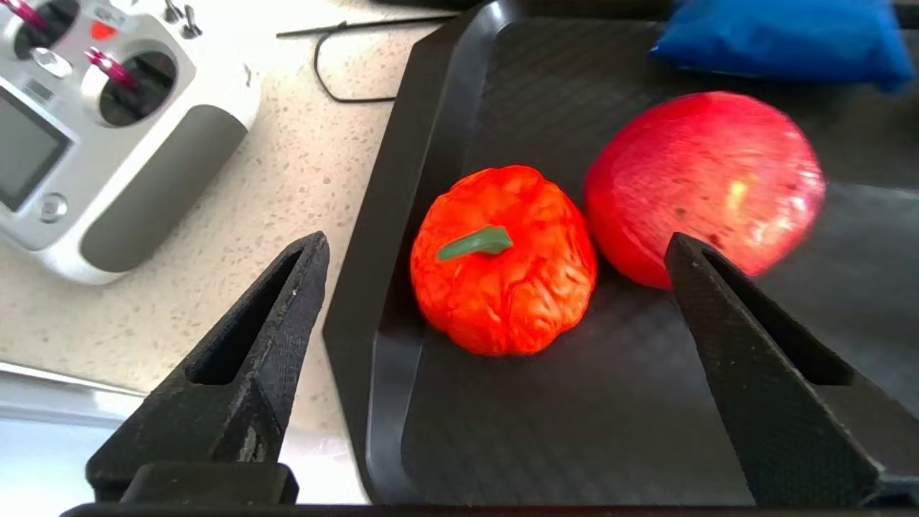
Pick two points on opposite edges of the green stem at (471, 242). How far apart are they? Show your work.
Physical span ≈ 2.7 cm
Edge pixels: (444, 246), (509, 237)
Apparent span = sqrt((509 - 444)^2 + (246 - 237)^2) = 66 px
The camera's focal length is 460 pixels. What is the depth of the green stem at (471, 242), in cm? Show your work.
Depth = focal length * physical span / apparent span = 460 * 2.7 / 66 = 18.8 cm
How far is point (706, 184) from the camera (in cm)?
18.1
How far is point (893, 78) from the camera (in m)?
0.235
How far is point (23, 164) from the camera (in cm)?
25.6
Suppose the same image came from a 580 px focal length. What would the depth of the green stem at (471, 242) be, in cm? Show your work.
Depth = focal length * physical span / apparent span = 580 * 2.7 / 66 = 23.7 cm
